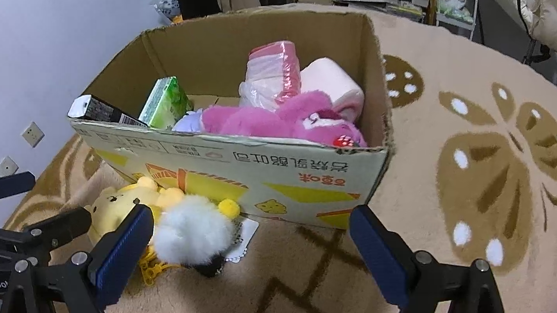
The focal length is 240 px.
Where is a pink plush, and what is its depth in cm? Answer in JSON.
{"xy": [307, 116], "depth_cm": 15.2}
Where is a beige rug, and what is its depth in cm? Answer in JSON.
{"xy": [455, 151], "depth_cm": 18.1}
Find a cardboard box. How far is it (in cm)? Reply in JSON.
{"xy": [277, 177], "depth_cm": 13.0}
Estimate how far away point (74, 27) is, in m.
0.757
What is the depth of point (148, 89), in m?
0.272
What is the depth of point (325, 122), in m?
0.141
